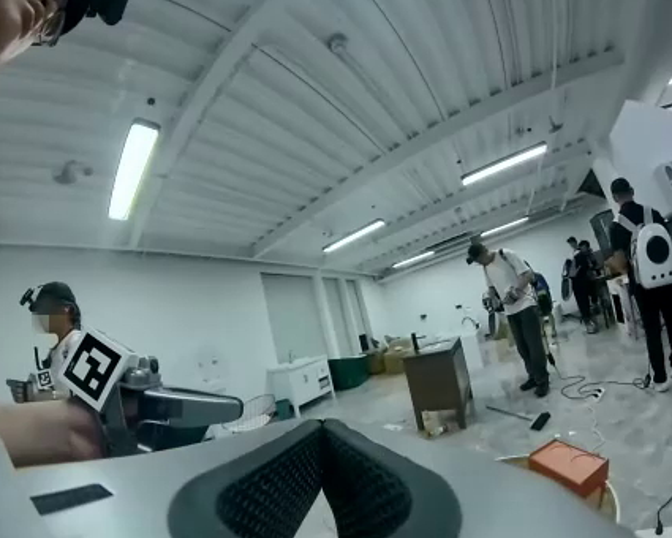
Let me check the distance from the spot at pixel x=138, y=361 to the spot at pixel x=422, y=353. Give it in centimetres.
225.8 centimetres
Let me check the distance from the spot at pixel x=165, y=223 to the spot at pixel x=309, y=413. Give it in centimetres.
350.0 centimetres
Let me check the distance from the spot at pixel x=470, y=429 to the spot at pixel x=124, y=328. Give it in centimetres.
409.5 centimetres
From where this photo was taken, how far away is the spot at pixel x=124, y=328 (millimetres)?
2371 millimetres
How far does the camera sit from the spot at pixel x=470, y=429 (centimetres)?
170.6 centimetres
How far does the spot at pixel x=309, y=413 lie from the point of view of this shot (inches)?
130.3 inches
